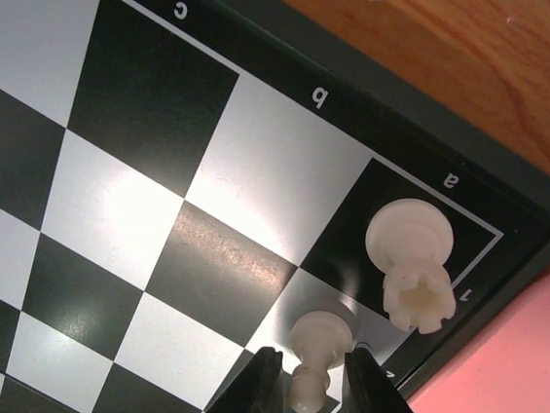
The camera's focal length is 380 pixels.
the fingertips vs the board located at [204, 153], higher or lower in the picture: lower
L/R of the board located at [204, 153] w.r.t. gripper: left
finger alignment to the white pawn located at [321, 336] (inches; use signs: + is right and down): +0.1, -0.3
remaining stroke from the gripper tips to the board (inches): 0.5
